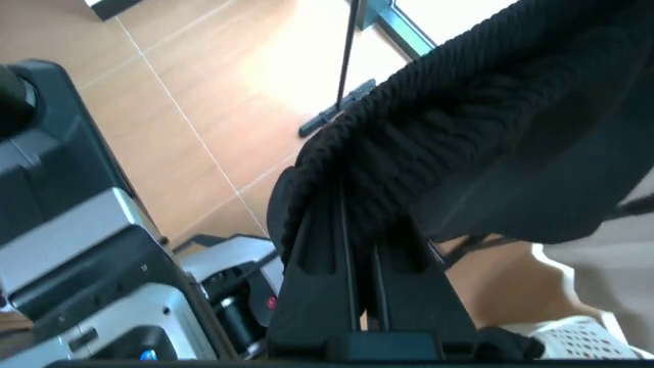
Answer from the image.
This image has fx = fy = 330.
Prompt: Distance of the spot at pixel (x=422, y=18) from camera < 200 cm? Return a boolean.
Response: True

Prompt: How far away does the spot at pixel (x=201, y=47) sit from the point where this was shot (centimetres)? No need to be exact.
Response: Approx. 149 cm.

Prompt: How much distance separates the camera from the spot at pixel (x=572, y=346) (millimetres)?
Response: Approx. 1058 mm.

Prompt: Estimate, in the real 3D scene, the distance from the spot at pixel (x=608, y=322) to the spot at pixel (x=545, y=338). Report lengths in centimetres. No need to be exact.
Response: Approx. 23 cm.

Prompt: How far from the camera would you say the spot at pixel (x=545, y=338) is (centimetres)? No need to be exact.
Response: Approx. 114 cm.

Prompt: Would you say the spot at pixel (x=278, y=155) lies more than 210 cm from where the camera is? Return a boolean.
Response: False

